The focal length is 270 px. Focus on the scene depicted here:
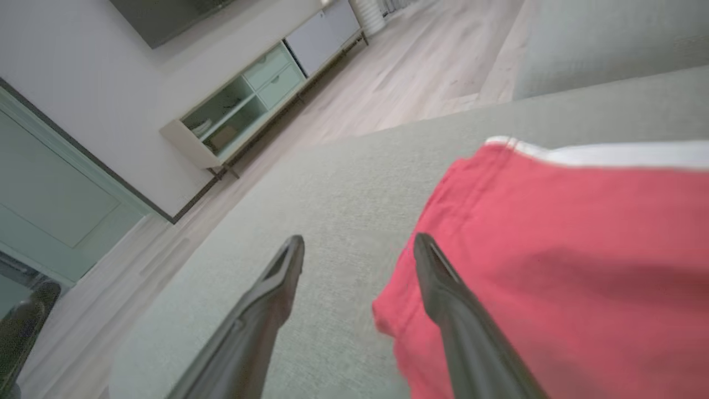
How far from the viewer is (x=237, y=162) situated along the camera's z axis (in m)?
2.16

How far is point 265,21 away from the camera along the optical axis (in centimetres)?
218.0

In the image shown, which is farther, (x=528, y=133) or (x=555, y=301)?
(x=528, y=133)

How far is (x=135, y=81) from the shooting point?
1.65 meters

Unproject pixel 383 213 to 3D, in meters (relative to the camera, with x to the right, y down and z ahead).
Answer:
(0.025, -0.007, 0.238)

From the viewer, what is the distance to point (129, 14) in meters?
1.50

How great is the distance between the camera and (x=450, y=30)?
1705 mm

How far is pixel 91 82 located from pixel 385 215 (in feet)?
7.15

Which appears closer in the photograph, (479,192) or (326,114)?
(479,192)

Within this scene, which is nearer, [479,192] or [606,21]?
[479,192]

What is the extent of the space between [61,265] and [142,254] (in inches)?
33.26

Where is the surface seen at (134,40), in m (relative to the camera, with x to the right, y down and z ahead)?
(-1.361, -1.119, 1.616)

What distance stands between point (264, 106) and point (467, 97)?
143.4cm

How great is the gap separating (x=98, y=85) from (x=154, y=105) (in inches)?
11.53

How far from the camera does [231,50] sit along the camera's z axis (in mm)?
2014

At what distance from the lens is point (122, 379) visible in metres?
0.32

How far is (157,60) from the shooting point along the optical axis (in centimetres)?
170.7

